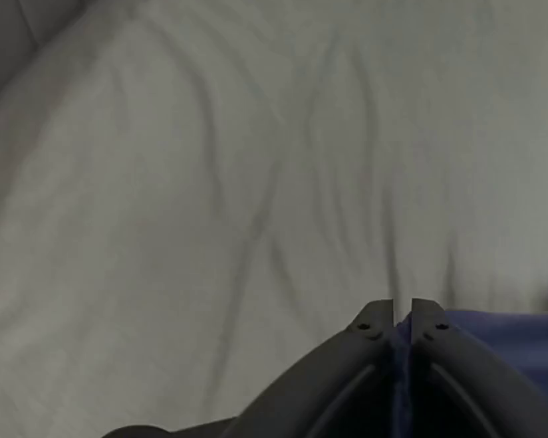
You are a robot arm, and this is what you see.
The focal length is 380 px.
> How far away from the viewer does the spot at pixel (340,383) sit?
7.7 centimeters
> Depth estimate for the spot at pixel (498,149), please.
29.3 centimeters
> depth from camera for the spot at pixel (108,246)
32.9 centimeters
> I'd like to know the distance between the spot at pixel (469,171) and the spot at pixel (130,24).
56.5 centimeters
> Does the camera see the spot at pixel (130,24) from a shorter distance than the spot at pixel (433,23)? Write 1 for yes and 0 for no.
0
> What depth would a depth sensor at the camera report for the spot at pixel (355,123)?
34.4 centimeters
